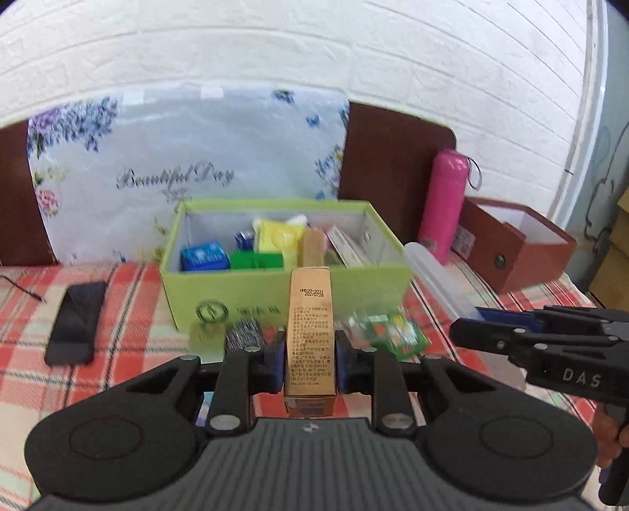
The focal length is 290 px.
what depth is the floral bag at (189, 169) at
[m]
Approx. 0.356 m
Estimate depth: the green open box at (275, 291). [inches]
Approx. 11.6 in
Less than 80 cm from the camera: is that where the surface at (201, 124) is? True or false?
True
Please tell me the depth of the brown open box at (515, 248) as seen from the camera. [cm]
Approx. 38.8 cm
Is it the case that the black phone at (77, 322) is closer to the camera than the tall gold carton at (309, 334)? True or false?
False
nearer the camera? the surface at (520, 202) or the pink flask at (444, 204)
The pink flask at (444, 204)
